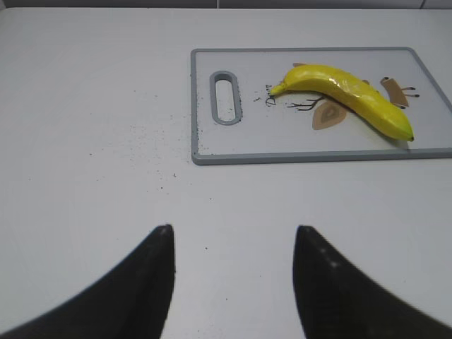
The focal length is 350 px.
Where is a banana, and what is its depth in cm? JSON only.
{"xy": [332, 81], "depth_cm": 47.3}
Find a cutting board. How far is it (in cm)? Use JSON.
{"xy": [295, 127], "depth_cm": 45.9}
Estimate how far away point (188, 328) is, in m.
0.310
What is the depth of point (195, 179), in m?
0.412
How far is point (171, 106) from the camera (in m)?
0.489
